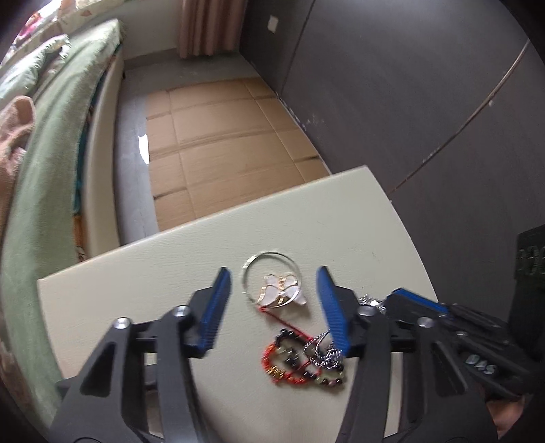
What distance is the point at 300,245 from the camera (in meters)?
0.20

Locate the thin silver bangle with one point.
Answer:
(268, 269)

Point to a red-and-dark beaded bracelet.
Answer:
(292, 361)

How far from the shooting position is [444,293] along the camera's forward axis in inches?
18.80

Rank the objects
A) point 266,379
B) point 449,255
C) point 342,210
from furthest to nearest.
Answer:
point 449,255
point 342,210
point 266,379

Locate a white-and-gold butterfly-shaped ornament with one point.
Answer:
(284,290)

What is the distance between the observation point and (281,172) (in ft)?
2.60

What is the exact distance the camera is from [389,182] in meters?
0.60

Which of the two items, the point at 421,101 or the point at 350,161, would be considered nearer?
the point at 421,101

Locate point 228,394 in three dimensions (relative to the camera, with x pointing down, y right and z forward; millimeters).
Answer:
(150, -37, 129)

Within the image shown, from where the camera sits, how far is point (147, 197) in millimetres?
631

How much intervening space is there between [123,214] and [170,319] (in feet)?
2.29

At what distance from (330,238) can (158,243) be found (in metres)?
0.17

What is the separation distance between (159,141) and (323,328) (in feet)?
2.85

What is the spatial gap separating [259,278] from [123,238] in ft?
1.98

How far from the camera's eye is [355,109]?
618 mm

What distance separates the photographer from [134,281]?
14.9 centimetres

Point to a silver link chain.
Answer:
[324,351]

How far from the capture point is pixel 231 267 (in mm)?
177

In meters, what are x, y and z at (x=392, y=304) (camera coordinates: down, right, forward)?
(0.063, 0.088, 0.127)

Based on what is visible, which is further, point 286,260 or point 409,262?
point 409,262

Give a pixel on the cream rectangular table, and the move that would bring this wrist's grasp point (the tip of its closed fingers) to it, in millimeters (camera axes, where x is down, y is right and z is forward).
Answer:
(340, 222), offset (-31, 75, 90)
